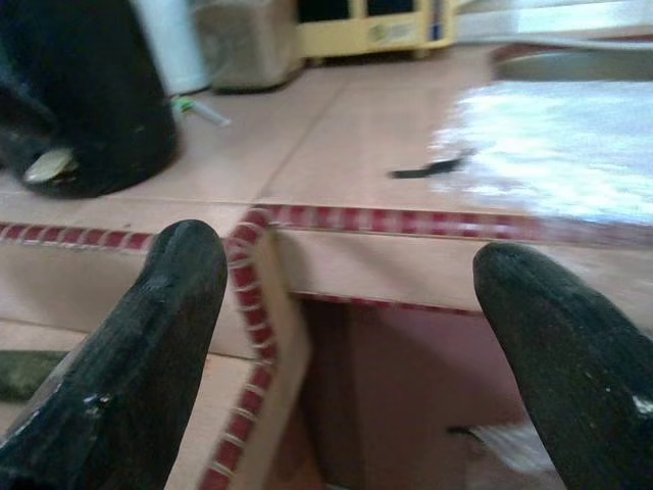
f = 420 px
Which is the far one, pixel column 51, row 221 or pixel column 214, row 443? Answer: pixel column 51, row 221
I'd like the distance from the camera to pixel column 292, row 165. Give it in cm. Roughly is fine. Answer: ~37 cm
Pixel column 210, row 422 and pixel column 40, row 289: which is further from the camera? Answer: pixel column 40, row 289
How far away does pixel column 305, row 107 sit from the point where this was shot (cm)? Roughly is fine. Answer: ~49 cm
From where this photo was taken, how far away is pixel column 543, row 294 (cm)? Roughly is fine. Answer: ~8 cm
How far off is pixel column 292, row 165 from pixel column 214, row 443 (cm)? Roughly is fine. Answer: ~23 cm
